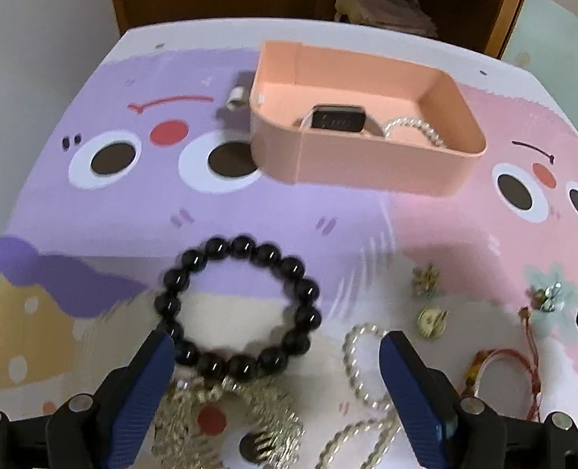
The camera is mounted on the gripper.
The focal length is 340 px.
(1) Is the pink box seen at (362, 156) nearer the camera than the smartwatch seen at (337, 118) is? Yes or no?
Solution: yes
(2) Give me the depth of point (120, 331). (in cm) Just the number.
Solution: 17.0
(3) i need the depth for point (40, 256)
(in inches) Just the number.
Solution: 7.5
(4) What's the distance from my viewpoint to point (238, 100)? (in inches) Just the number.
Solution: 9.8
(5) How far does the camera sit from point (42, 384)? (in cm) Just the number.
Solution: 14.5
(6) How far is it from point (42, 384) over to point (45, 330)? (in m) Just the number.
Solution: 0.034
